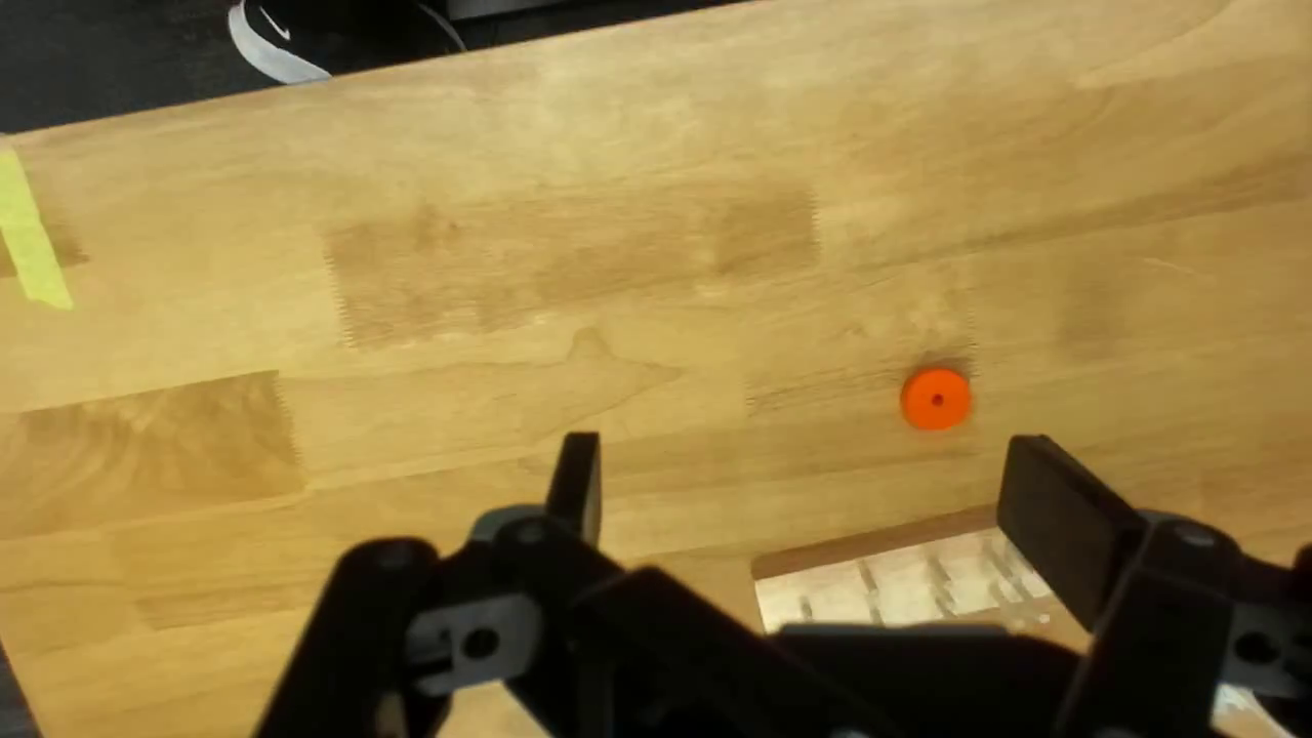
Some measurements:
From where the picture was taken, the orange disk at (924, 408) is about 43.4cm away.
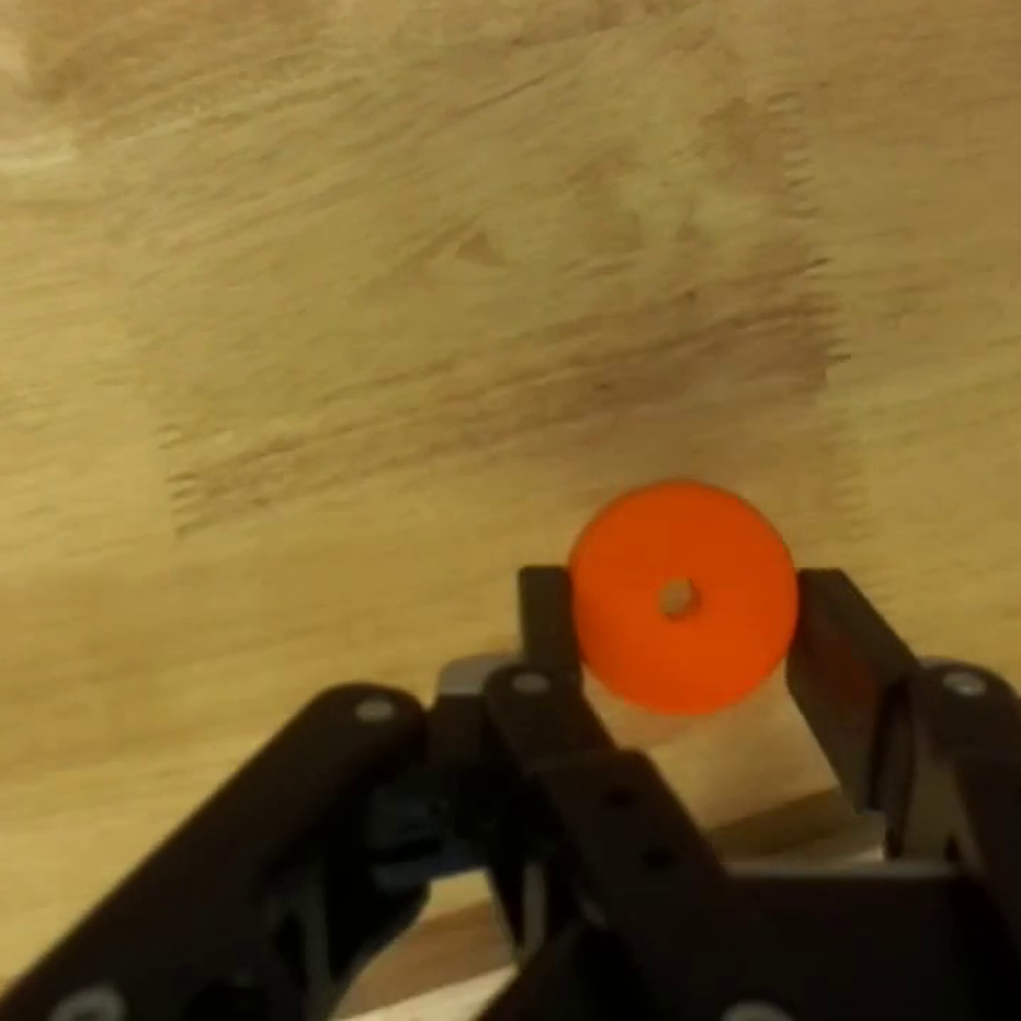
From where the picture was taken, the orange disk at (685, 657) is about 15.6cm away.
